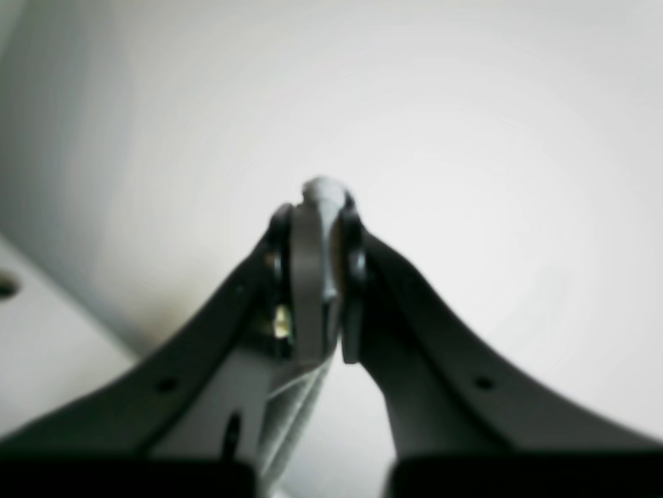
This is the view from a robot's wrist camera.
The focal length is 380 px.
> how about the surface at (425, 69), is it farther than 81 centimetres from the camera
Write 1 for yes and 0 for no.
0
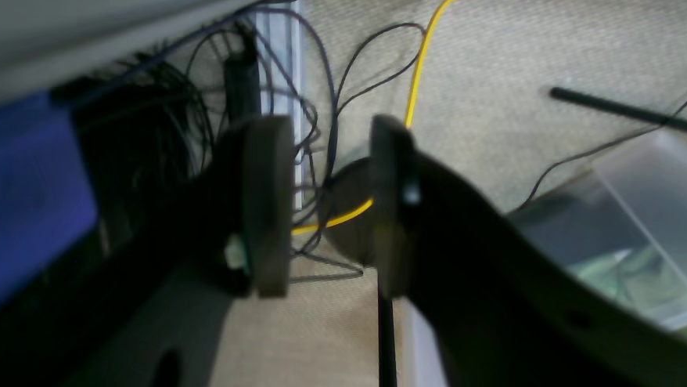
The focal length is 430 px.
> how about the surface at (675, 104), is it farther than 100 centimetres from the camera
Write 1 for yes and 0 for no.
0
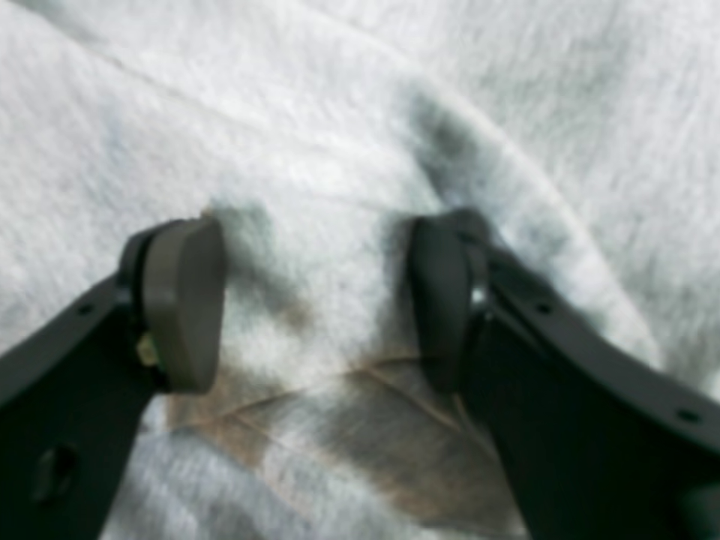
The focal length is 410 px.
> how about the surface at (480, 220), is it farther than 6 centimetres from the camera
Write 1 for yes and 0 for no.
1
